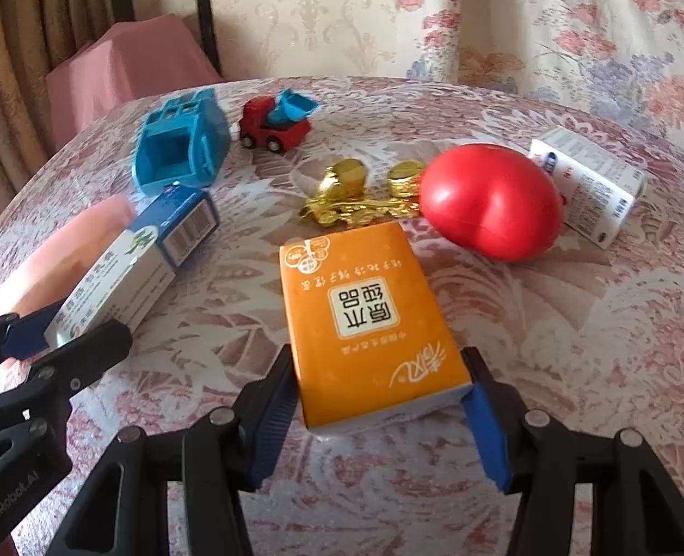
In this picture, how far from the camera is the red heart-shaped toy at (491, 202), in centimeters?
Estimated at 12.2 cm.

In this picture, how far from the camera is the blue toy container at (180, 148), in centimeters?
Estimated at 21.1 cm.

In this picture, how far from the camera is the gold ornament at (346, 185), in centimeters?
Estimated at 17.2 cm.

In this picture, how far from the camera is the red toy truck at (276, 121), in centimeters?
Estimated at 21.6 cm.

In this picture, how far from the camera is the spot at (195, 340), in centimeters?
Estimated at 13.9 cm.

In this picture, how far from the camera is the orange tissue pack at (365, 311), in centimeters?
Estimated at 10.8 cm.

